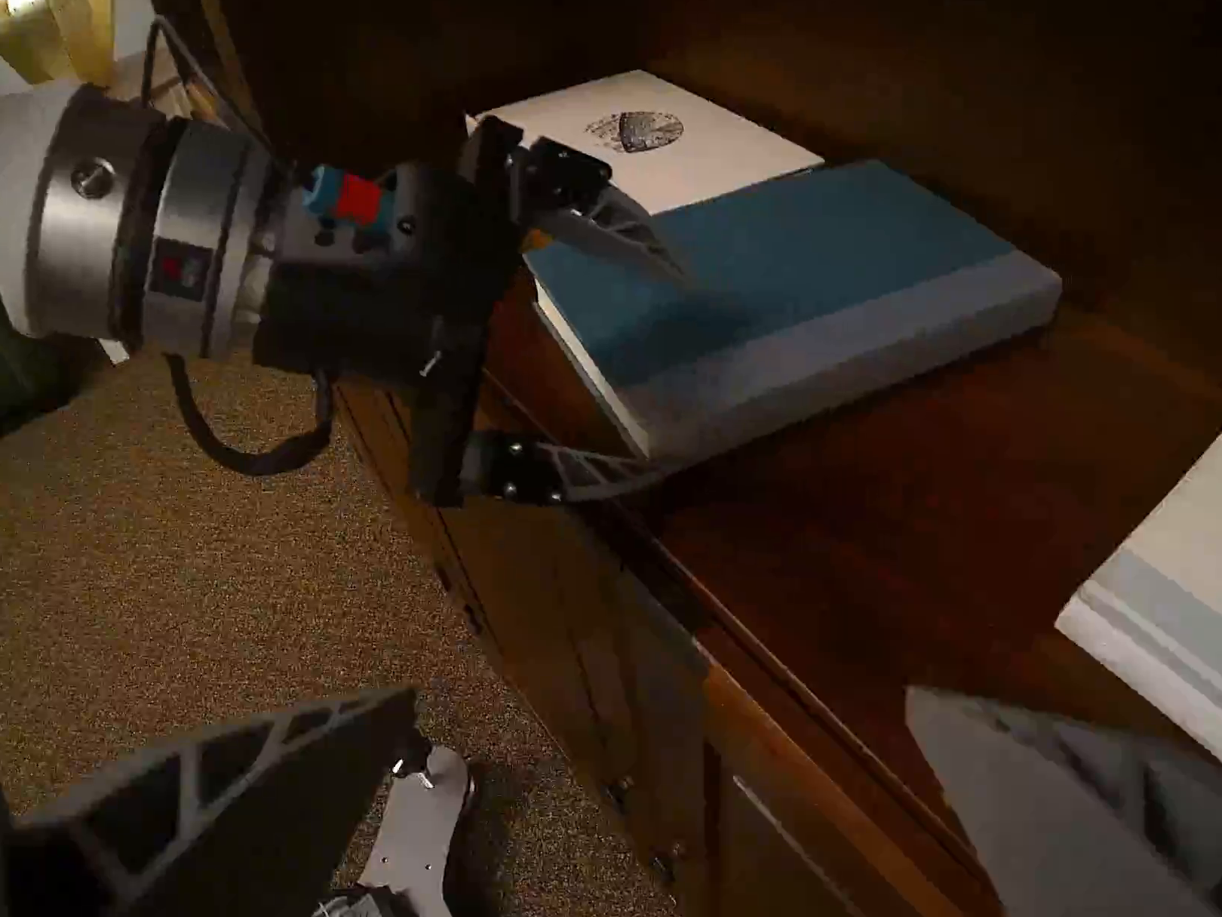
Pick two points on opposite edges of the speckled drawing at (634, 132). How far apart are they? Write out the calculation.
Real size ≈ 6.9 cm
Opposite edges: (587, 132), (683, 132)
Apparent size = 683 - 587 = 96 px
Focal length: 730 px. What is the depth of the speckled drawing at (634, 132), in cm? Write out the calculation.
Depth = focal length * real size / apparent size = 730 * 6.9 / 96 = 52.5 cm
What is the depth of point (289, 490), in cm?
141.3
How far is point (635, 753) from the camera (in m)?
0.48
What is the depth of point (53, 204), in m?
0.17
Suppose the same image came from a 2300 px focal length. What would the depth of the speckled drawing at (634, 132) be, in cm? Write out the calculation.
Depth = focal length * real size / apparent size = 2300 * 6.9 / 96 = 165.3 cm
